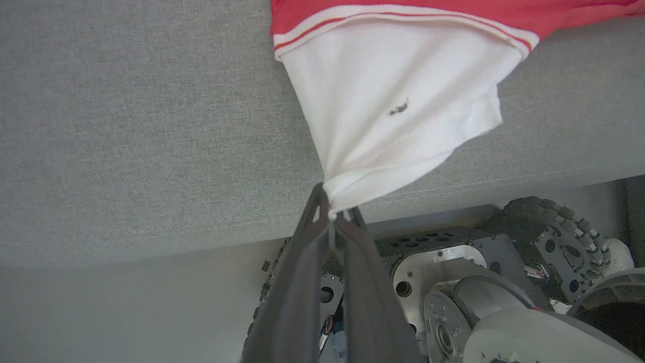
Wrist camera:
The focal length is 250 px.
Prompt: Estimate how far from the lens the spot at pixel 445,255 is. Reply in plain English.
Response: The range from the camera to the spot at pixel 445,255 is 422 mm.

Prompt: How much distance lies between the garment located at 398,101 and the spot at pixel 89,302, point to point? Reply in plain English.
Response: distance from the garment located at 398,101 to the spot at pixel 89,302 is roughly 684 mm

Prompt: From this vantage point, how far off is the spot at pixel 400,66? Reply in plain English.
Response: Along the camera's viewing axis, the spot at pixel 400,66 is 126 mm out.

